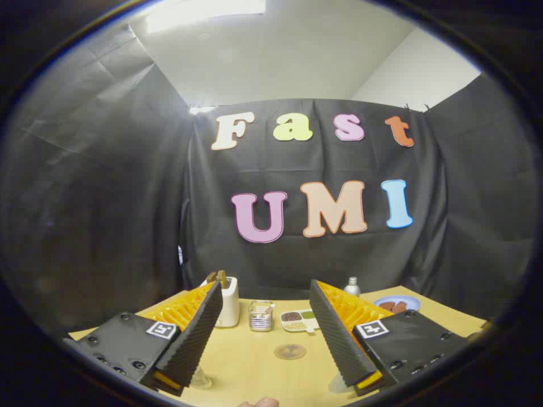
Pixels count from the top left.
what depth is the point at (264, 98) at ~186.0 cm
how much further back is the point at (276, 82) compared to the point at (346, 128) ~62.2 cm
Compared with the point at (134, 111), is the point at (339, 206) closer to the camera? no
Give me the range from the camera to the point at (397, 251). ~81.3 cm
